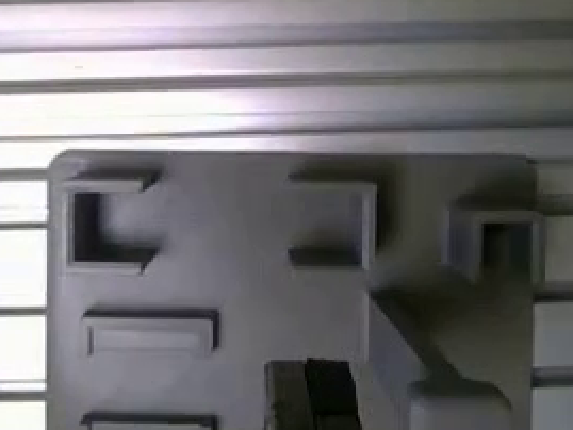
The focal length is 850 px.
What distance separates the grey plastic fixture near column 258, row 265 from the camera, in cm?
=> 37.6 cm
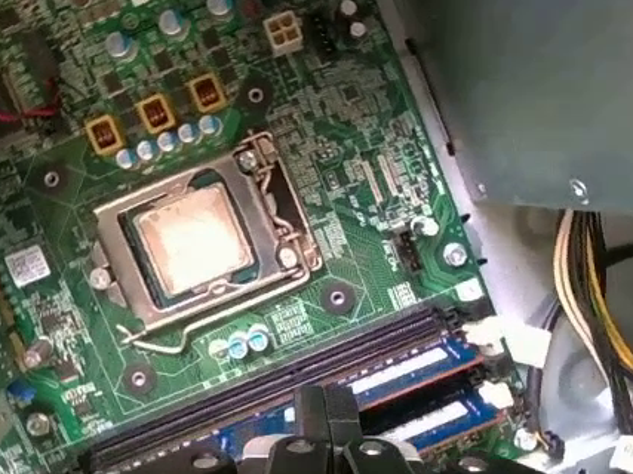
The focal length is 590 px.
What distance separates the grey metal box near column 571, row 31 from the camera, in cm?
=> 11.9 cm
